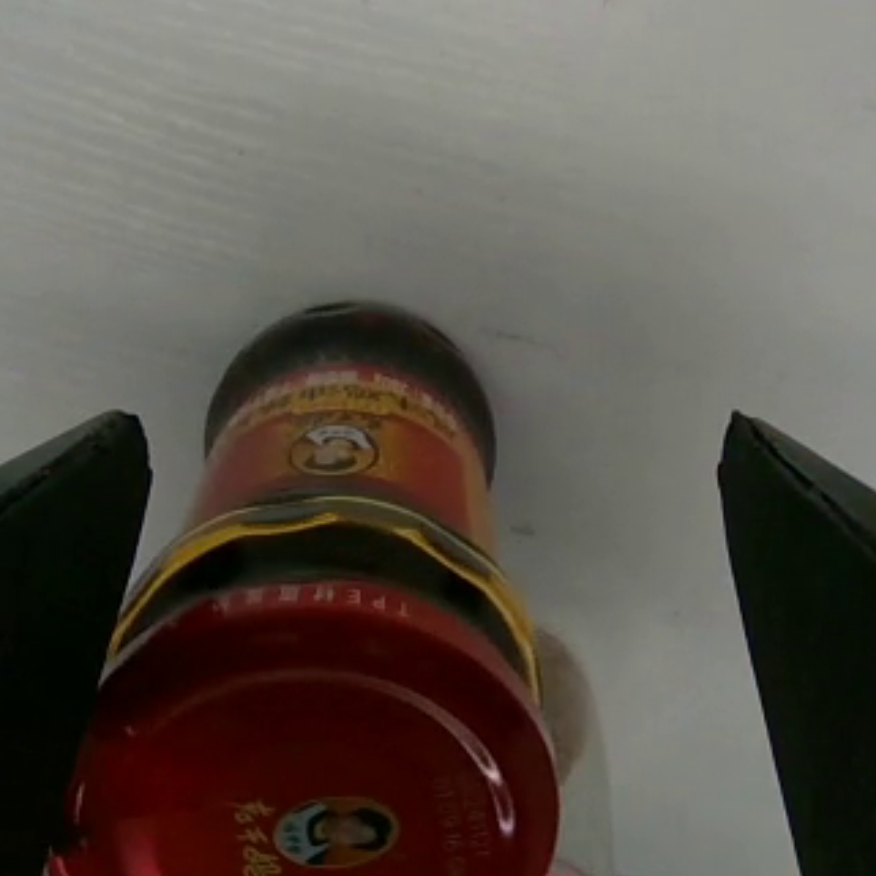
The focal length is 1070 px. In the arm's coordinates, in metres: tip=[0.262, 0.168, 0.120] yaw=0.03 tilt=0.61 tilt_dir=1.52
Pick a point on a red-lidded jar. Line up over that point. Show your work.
Red-lidded jar: pixel (317, 776)
Spot straight below the gripper: (427, 266)
Offset right in the picture ≈ -0.014 m
Offset up in the picture ≈ -0.034 m
Picture right, in the arm's axes = (cos(yaw), sin(yaw)) = (cos(0.03), sin(0.03)) = (1.000, 0.030)
Picture up, in the arm's axes = (-sin(yaw), cos(yaw)) = (-0.030, 1.000)
Move = offset right × picture right + offset up × picture up = -0.014 × (1.000, 0.030) + (-0.034) × (-0.030, 1.000) = (-0.013, -0.034) m
New position = tip + move = (0.262, 0.168) + (-0.013, -0.034) = (0.249, 0.134) m
Distance to move = √((-0.013)² + (-0.034)²) = 0.036 m
Lined up before the move (within 0.02 m)? 0.036 ≥ 0.02, so no
